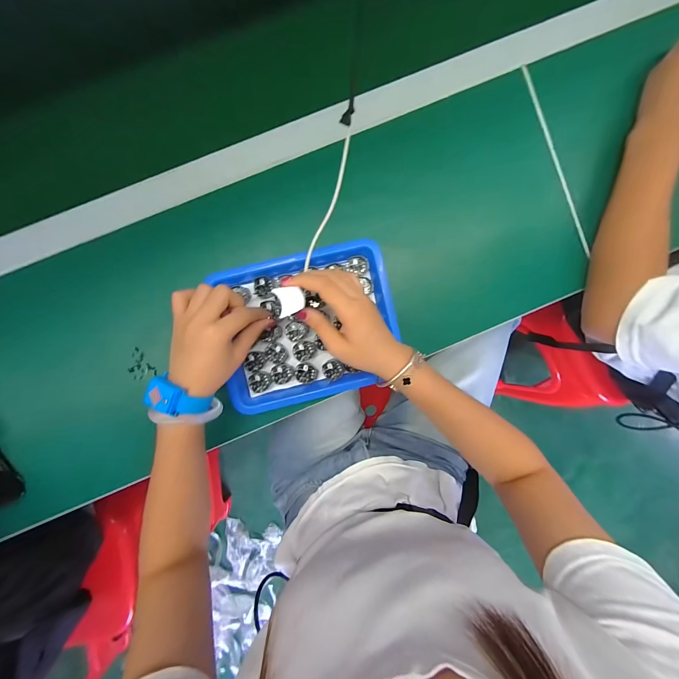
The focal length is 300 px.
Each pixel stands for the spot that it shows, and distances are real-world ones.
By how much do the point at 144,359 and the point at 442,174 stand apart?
0.464m

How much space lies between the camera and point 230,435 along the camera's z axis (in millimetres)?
385

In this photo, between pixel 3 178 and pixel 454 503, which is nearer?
pixel 454 503

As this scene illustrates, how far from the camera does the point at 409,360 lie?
0.310 meters

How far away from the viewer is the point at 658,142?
35.4cm

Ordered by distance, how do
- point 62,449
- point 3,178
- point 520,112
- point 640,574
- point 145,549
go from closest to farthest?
point 640,574, point 145,549, point 520,112, point 62,449, point 3,178

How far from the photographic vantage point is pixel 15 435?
374mm

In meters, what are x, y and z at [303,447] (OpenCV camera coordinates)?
(-0.057, 0.170, 0.473)

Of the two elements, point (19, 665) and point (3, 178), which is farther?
point (3, 178)

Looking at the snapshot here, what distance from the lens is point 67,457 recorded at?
471mm

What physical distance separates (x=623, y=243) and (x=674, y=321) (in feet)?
0.368

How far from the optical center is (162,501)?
0.297 metres

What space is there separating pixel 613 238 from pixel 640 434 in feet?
3.988

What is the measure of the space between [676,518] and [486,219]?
1.614m

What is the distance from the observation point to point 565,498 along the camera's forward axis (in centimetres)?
28.5

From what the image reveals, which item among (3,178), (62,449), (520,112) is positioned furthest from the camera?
(3,178)

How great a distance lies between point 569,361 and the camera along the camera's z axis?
2.256 ft

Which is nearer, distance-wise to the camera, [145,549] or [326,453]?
[145,549]

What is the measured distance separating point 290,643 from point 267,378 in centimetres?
24.1

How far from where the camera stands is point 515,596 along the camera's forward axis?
0.646 feet

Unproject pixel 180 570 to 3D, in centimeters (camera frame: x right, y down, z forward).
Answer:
(-15.4, 22.4, 29.0)

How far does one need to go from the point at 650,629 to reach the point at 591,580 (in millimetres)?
36

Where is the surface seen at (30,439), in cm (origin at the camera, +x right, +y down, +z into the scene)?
(-41.0, 13.3, 39.7)
